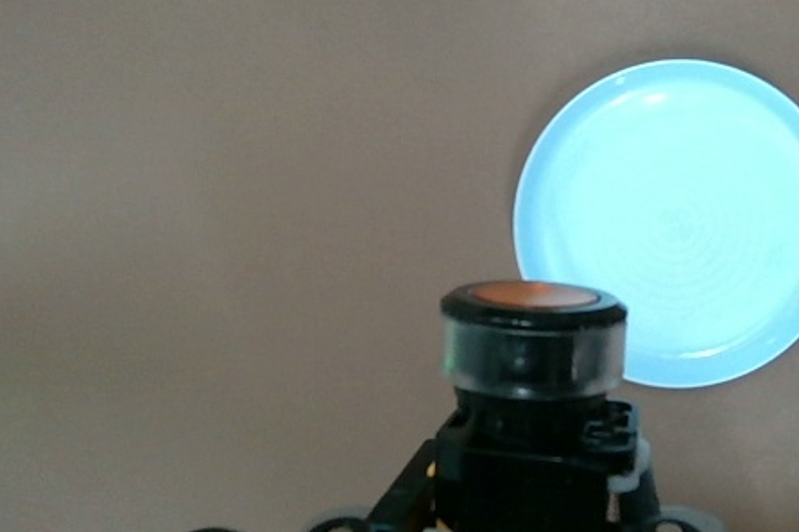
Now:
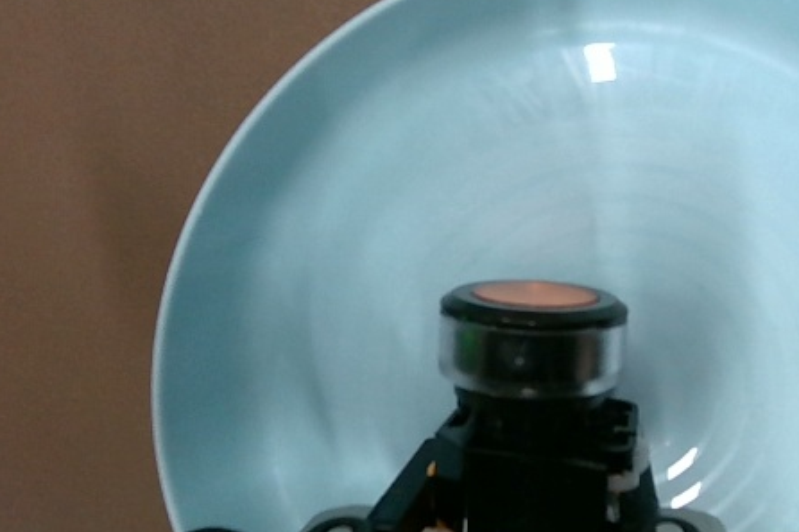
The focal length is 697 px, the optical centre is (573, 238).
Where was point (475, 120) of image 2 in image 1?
[609, 130]
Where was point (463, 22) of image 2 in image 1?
[601, 97]
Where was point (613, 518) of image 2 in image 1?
on the gripper
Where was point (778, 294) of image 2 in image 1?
[731, 177]
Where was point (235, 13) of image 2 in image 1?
[516, 106]
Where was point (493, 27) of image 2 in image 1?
[611, 97]
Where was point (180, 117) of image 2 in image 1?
[500, 146]
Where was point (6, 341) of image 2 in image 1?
[446, 239]
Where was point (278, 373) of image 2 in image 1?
[549, 235]
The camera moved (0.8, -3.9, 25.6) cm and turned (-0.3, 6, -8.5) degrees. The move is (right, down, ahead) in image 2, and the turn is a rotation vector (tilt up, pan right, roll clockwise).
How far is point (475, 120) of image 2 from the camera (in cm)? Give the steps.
In image 1: (609, 130)
Lens distortion: small
With the camera's turn undone = (609, 130) rotated by (0.3, -6, 8.5) degrees = (552, 127)
Shift in x = 552 - 475 = 77 px
Pixels from centre = 552 - 573 = -21 px
Depth = (focal length * move right - pixels from centre * move ahead) / shift = (697 * 0.8 - (-21) * 25.6) / 77 = (557.6 - (-537.6)) / 77 = 1095.2 / 77 = 14.2 cm
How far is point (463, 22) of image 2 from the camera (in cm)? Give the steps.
In image 1: (601, 97)
Lens distortion: small
With the camera's turn undone = (601, 97) rotated by (0.3, -6, 8.5) degrees = (549, 94)
Shift in x = 549 - 463 = 86 px
Pixels from centre = 549 - 573 = -24 px
Depth = (focal length * move right - pixels from centre * move ahead) / shift = (697 * 0.8 - (-24) * 25.6) / 86 = (557.6 - (-614.4)) / 86 = 1172 / 86 = 13.6 cm
